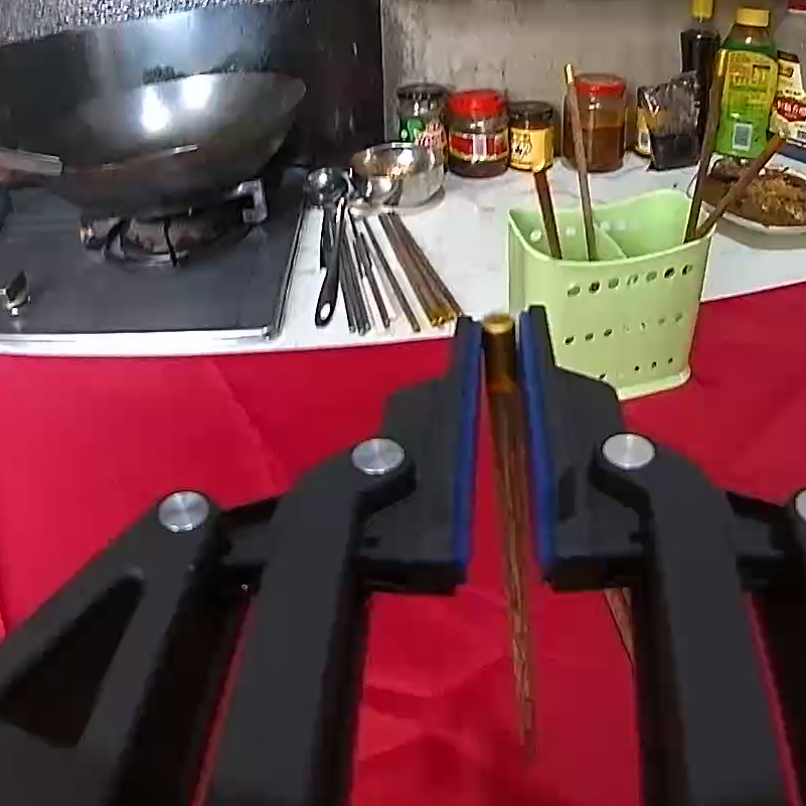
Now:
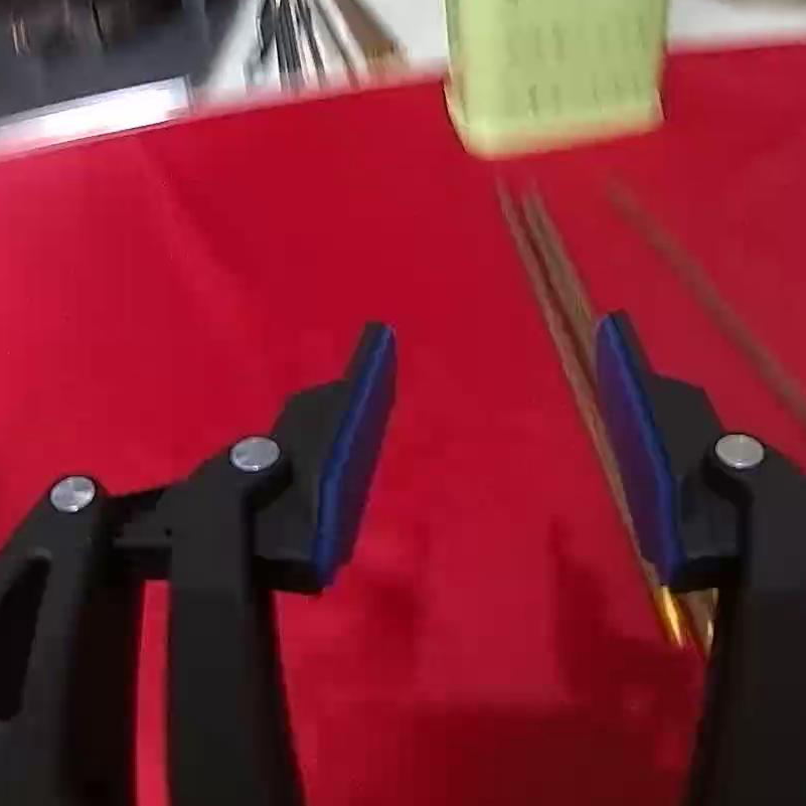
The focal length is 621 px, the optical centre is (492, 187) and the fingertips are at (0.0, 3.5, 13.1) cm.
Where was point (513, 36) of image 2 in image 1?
[569, 326]
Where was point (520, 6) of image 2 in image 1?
[574, 300]
